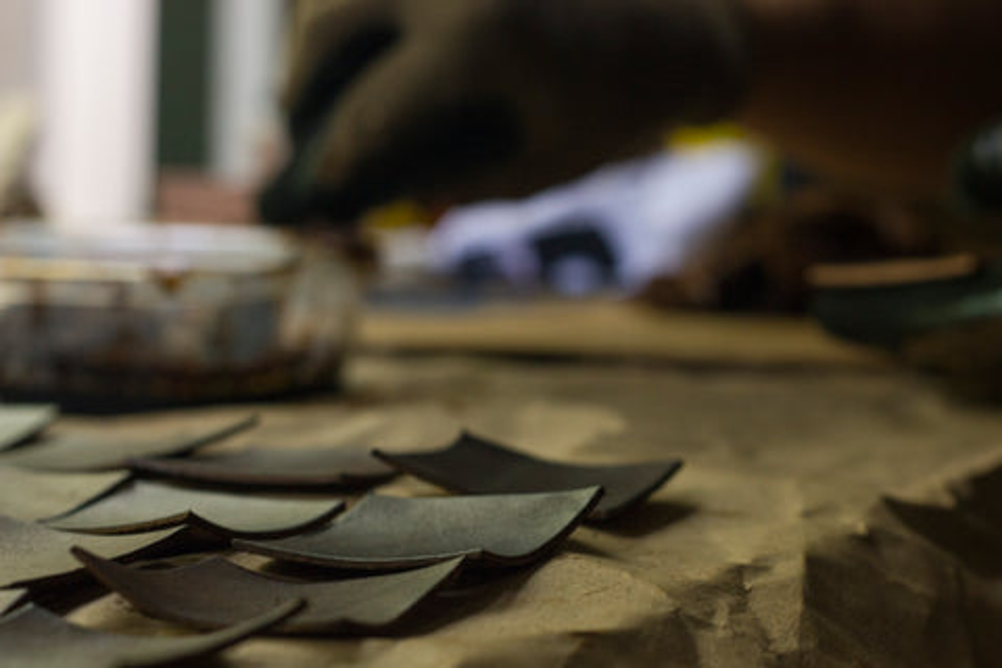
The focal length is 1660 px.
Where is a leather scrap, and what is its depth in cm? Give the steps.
Pixel: (261, 591)
Edges: (78, 558), (449, 579)
Span in pixels = sqrt((449 - 78)^2 + (579 - 558)^2) = 372 px
Real span: about 7.5 cm
Depth = focal length * real span / span in pixels = 1660 * 7.5 / 372 = 33.5 cm
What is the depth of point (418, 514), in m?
0.389
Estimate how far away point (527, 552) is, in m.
0.366
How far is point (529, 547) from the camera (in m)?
0.368
